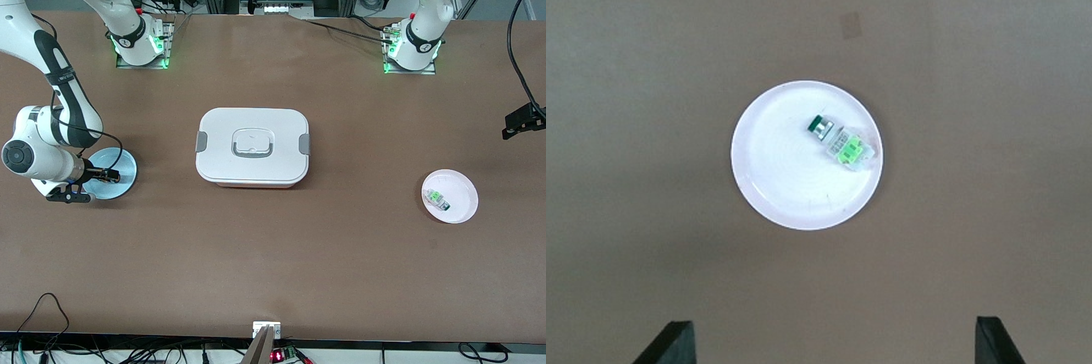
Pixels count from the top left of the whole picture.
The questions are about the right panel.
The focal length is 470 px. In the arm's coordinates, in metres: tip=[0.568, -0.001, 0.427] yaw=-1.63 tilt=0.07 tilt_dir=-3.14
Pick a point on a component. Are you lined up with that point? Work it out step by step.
Component: pixel (841, 143)
Going straight down, the gripper lands at: (858, 148)
Error right in the image ≈ -0.021 m
Error up in the image ≈ 0.007 m
Image right, in the arm's axes = (cos(yaw), sin(yaw)) = (cos(-1.63), sin(-1.63)) = (-0.059, -0.998)
Image up, in the arm's axes = (-sin(yaw), cos(yaw)) = (0.998, -0.059)
Move = error right × image right + error up × image up = -0.021 × (-0.059, -0.998) + 0.007 × (0.998, -0.059) = (0.008, 0.021) m
Goal = tip + move = (0.568, -0.001) + (0.008, 0.021) = (0.576, 0.020) m
Length of the move = √(0.008² + 0.021²) = 0.022 m
Lined up (within 0.02 m)? 0.022 ≥ 0.02, so no
